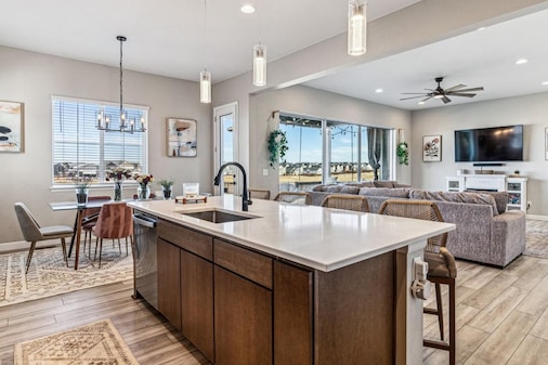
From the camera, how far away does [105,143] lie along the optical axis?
5.53 meters

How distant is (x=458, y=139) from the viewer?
8.65 meters

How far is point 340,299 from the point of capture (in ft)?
4.44

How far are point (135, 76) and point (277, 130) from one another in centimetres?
276

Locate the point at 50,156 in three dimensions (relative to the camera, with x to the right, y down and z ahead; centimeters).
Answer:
(-347, -41, 495)

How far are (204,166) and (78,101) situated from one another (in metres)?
2.47

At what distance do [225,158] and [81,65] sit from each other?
2.87 metres

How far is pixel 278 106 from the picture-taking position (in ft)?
20.5

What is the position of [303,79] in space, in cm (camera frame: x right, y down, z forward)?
(45, -156, 476)

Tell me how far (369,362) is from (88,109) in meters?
5.62

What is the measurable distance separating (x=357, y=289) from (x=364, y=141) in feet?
24.7

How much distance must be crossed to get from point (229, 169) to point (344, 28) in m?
3.52

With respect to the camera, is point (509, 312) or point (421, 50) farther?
point (421, 50)

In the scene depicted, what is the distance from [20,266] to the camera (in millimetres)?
3989

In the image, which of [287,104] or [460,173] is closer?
[287,104]

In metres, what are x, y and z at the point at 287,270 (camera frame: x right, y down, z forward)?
(0.06, 0.37, 1.36)

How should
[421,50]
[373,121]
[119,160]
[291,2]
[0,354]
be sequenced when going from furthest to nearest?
[373,121] > [119,160] > [421,50] > [291,2] > [0,354]

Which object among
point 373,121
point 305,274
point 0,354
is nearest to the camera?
point 305,274

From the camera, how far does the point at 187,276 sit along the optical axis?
84.5 inches

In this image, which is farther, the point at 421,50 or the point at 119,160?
the point at 119,160

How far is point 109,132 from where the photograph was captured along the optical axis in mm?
5535

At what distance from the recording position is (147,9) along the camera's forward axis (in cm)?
346

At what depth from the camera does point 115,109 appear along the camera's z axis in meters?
5.55
